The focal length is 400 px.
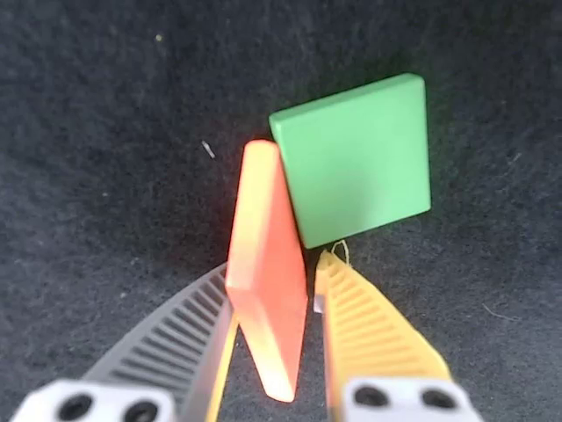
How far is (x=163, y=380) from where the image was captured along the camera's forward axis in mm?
80

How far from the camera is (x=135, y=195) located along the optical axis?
0.12 m

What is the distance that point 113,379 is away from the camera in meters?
0.08

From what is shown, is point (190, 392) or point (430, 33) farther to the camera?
point (430, 33)

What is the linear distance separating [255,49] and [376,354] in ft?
0.25

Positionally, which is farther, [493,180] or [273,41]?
[493,180]

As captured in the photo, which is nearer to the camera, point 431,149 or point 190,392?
point 190,392

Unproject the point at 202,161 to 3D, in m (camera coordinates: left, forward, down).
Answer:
(0.020, 0.113, -0.013)

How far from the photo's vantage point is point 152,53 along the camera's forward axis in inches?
3.78

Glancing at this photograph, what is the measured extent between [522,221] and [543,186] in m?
0.01

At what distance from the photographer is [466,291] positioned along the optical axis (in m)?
0.16

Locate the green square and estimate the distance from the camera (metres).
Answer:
(356, 158), 0.110 metres

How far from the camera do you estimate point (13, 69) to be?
94 millimetres

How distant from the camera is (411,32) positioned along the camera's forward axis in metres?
0.10

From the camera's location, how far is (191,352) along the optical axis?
0.09 meters

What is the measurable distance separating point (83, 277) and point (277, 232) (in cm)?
6.5

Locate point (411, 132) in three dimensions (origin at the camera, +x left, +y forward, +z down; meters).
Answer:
(-0.038, 0.108, -0.020)

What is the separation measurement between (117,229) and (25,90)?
0.144ft
